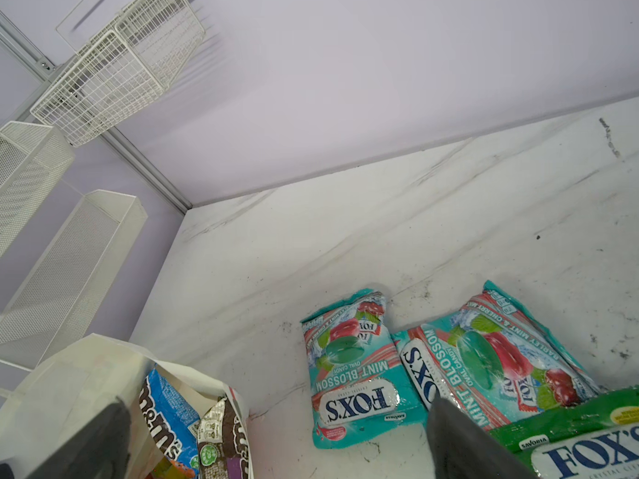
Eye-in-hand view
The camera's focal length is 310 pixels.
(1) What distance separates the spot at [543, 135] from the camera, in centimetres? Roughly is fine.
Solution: approx. 50 cm
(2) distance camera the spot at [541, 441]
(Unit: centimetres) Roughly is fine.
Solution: approx. 30 cm
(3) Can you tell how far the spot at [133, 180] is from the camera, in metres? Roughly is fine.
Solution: approx. 0.74 m
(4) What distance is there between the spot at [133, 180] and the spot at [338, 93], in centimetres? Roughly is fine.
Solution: approx. 55 cm
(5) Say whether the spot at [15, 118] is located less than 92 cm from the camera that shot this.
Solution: yep
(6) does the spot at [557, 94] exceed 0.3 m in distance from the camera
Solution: yep
